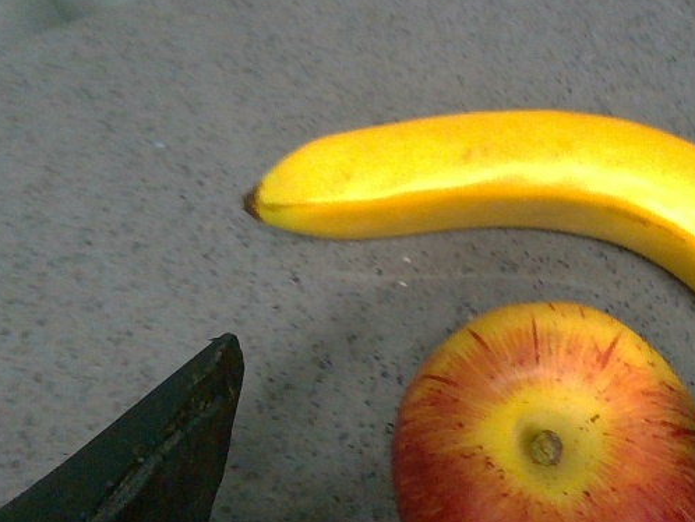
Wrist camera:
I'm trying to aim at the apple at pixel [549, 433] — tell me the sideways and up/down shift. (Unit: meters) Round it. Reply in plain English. That's 0.02 meters right and 0.02 meters down.
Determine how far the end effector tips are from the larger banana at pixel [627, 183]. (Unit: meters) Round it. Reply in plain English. roughly 0.10 meters
